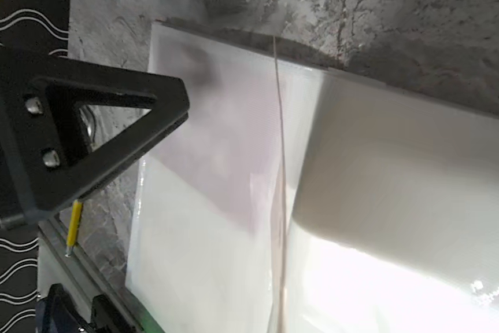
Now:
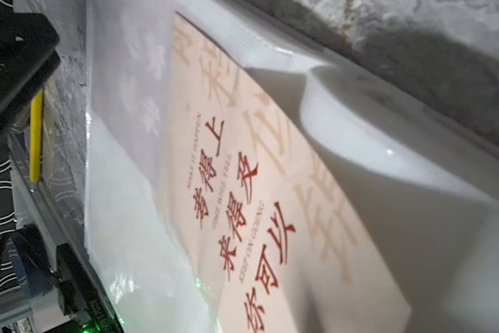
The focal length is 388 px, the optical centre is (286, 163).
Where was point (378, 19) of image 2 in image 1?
[356, 47]
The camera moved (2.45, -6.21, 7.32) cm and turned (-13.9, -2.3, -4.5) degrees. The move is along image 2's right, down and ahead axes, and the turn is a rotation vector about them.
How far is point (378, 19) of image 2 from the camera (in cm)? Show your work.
In image 1: (356, 47)
Lens distortion: small, but non-square pixels can throw off triangulation
Depth by eye ≈ 10.7 cm
